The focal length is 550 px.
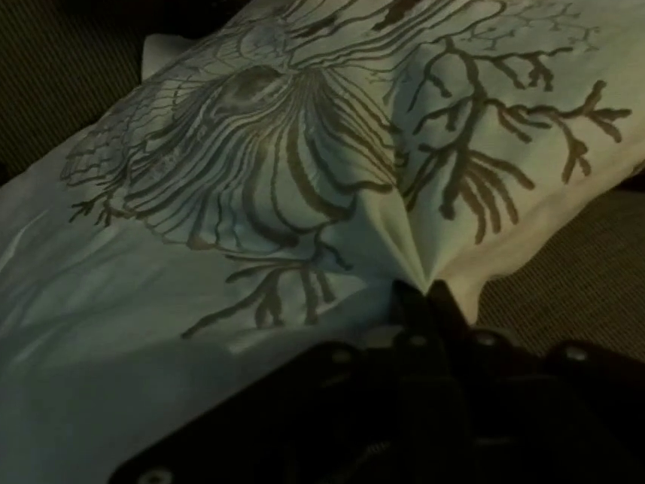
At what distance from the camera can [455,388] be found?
0.331ft

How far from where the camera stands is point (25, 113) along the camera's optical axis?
20.93 inches

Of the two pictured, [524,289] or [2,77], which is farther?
[524,289]

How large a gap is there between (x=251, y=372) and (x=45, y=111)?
1.600ft

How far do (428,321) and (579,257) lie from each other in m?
0.57

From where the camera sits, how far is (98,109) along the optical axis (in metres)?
0.56

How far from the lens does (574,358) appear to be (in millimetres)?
117

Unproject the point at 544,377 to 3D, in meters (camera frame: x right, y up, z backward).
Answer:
(0.042, -0.026, -0.104)

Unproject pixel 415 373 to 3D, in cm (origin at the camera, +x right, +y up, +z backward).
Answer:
(1.9, -2.6, -10.9)

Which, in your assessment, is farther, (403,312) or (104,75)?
(104,75)

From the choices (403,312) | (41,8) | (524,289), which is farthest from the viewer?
(524,289)

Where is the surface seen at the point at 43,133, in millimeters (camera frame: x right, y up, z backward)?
(-275, 107, -546)

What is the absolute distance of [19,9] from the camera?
494mm

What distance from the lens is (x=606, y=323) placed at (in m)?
0.58

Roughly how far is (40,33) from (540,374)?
547mm

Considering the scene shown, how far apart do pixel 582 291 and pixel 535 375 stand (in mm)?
557

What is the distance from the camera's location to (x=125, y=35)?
0.54 meters

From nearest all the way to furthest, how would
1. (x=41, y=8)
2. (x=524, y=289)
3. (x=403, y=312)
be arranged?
(x=403, y=312) → (x=41, y=8) → (x=524, y=289)

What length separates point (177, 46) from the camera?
565mm

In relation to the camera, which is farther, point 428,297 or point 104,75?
point 104,75

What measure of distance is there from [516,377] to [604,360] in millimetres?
26

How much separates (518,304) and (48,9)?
546 millimetres

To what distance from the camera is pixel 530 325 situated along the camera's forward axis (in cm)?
57.9
